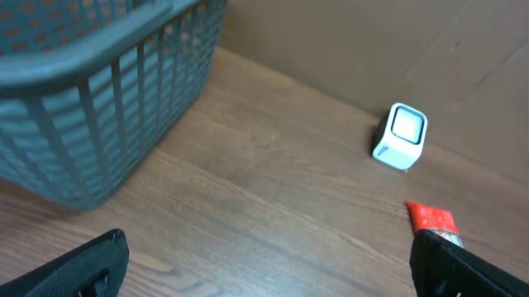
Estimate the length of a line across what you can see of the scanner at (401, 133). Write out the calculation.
Real span ≈ 14.2 cm
Edge pixels: (387, 164), (413, 108)
Span in the image = sqrt((413 - 387)^2 + (164 - 108)^2) = 62 px
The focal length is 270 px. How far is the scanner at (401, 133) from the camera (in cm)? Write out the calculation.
Distance = focal length * real span / span in the image = 270 * 14.2 / 62 = 61.8 cm
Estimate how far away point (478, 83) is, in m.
0.581
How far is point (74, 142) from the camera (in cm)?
23.7
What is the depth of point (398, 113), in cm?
59.4
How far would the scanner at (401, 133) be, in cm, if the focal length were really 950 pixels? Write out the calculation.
Distance = focal length * real span / span in the image = 950 * 14.2 / 62 = 217.6 cm
